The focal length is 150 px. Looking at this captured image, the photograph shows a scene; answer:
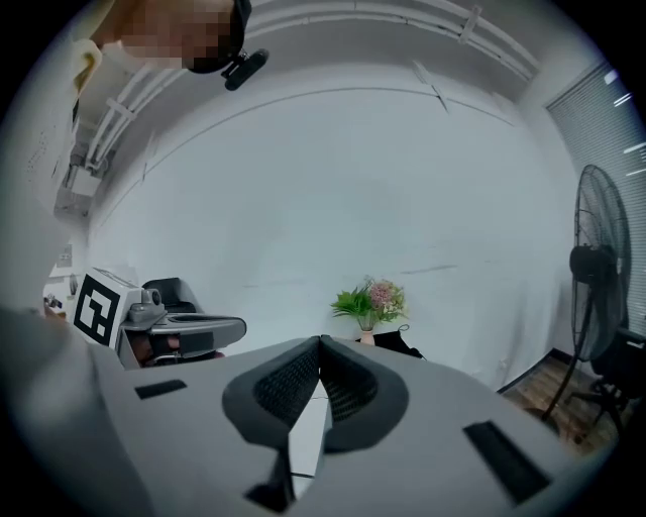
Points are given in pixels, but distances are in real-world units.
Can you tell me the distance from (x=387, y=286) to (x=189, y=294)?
3.388 feet

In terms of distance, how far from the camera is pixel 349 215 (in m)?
0.620

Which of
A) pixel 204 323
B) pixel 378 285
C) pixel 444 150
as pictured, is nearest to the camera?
pixel 204 323

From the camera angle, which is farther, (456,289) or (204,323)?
(456,289)

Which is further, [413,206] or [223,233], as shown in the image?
[223,233]

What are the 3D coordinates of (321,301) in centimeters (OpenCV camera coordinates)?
(-0.2, 17.1, 63.4)

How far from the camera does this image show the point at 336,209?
62.6 centimetres

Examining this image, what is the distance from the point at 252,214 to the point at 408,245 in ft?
2.338

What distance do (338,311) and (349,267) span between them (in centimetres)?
18.9

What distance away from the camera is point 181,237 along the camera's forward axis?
2.401 ft

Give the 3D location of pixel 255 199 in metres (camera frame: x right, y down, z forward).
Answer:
(-0.316, -0.295, 0.669)

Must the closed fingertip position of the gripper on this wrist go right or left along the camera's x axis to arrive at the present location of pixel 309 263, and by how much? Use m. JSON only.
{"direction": "left", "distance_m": 0.046}

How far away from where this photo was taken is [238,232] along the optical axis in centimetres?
68.1

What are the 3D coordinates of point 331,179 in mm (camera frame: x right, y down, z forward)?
(43, -362, 627)

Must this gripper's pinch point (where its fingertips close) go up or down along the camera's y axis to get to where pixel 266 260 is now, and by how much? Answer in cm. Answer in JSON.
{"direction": "up", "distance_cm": 5.7}

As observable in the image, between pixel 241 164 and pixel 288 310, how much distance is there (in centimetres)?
78.7

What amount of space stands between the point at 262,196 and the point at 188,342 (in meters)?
0.698

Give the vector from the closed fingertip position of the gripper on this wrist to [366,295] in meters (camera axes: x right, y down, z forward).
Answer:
(0.155, 0.060, 0.378)

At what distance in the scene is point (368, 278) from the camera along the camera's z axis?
2.000 feet

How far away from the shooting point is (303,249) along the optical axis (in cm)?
64.3

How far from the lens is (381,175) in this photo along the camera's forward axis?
60.2 cm

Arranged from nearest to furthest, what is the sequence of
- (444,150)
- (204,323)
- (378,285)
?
(204,323)
(378,285)
(444,150)

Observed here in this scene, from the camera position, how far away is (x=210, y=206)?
0.703 meters

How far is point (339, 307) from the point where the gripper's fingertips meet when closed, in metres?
0.418

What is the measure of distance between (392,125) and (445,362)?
1227 millimetres

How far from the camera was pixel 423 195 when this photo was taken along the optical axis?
22.82 inches

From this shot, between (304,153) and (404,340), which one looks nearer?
(404,340)
